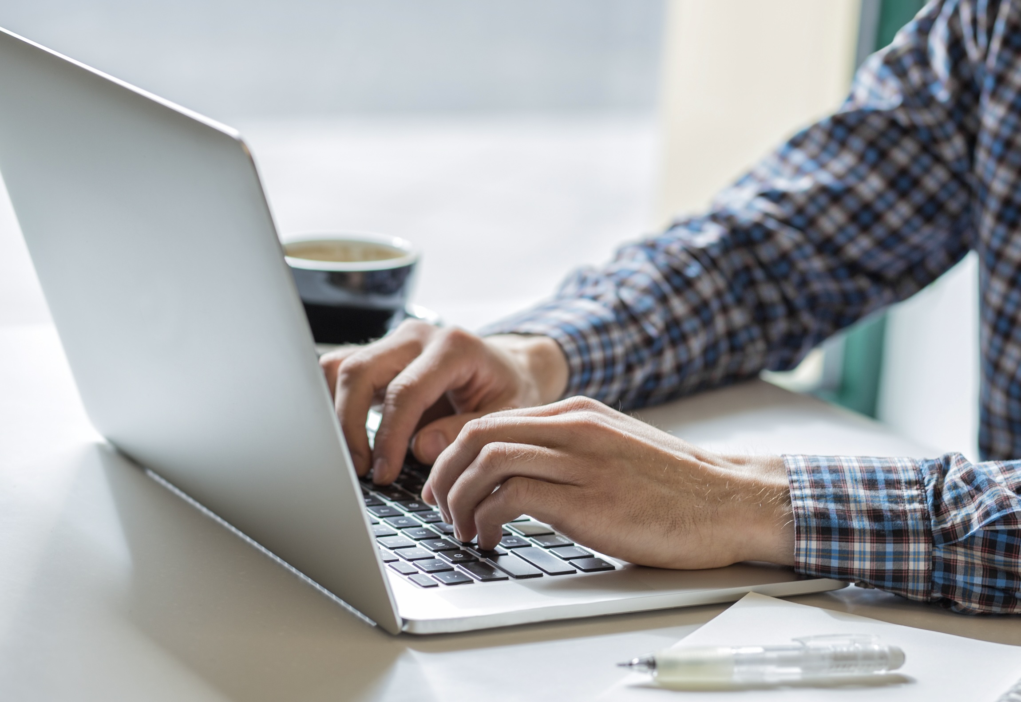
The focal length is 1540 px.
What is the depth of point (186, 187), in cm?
68.4
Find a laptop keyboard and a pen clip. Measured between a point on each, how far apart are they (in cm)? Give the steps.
Laptop keyboard: pixel (458, 559), depth ≈ 77.9 cm
Pen clip: pixel (837, 640), depth ≈ 71.3 cm
Gap across the image ≈ 18.0 cm
Depth gap = 77.9 - 71.3 = 6.6 cm
Distance = sqrt(gap across the image^2 + depth gap^2) = sqrt(18.0^2 + 6.6^2) = 19.2 cm
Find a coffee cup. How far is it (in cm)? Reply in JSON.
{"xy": [351, 283], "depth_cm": 111.3}
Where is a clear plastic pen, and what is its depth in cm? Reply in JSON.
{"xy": [771, 661], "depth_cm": 69.6}
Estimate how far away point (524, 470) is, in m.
0.785
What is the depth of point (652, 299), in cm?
113.6
